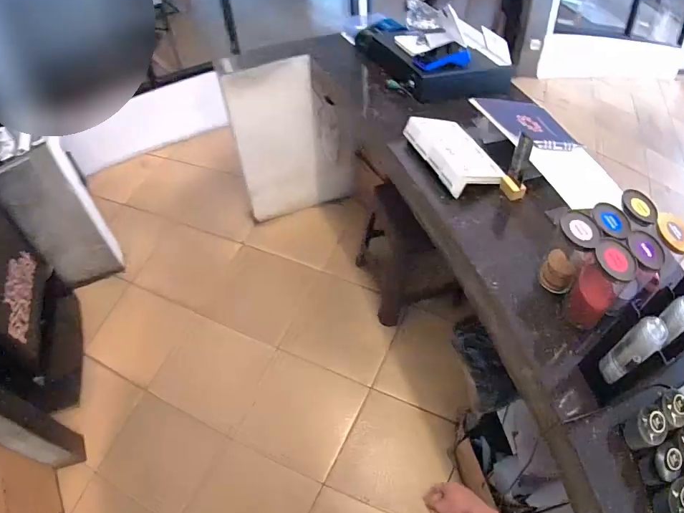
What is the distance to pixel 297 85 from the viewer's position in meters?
1.64

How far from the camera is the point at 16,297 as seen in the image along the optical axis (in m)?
1.25

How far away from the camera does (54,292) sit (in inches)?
63.28

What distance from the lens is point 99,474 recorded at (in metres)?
1.39

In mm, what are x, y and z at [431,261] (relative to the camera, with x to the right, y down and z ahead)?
(353, 15, 1728)

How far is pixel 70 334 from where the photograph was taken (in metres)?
1.66

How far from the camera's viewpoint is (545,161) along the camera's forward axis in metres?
1.01

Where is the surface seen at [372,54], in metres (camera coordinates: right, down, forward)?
(0.119, -0.706, 1.423)

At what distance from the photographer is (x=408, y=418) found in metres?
1.54

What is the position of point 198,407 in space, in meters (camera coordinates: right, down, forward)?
(-0.561, 0.584, 1.593)

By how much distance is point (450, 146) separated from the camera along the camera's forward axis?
41.68 inches

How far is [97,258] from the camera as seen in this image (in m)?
1.85

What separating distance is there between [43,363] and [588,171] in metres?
1.93
